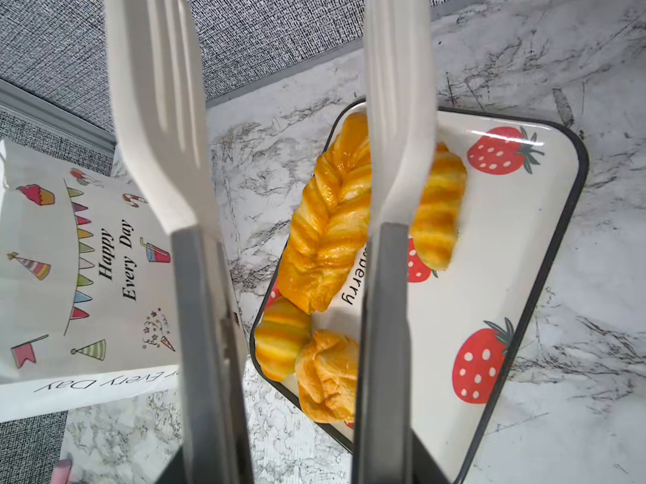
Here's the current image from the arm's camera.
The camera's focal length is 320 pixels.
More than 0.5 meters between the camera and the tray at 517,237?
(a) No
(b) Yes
(a) No
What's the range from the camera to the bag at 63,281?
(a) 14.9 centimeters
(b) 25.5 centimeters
(b) 25.5 centimeters
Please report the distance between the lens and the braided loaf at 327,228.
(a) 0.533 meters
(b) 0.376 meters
(b) 0.376 meters
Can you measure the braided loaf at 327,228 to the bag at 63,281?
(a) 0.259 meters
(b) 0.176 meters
(a) 0.259 meters
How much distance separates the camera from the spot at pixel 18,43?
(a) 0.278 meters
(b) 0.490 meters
(b) 0.490 meters
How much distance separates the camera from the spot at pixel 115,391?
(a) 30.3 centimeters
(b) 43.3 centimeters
(a) 30.3 centimeters
